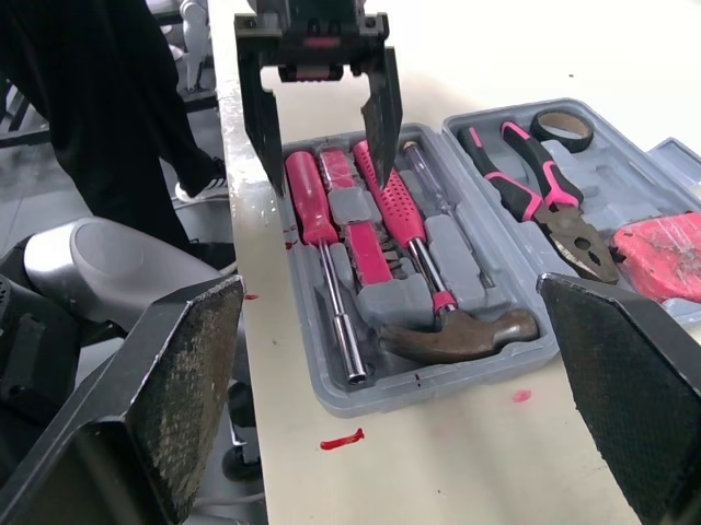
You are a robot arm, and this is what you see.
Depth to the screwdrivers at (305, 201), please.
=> 10.4 inches
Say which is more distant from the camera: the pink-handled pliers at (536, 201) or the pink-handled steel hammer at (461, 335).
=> The pink-handled pliers
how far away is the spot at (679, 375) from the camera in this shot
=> 2.3 inches
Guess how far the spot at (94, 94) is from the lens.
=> 32.2 inches
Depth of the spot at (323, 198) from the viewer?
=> 10.6 inches
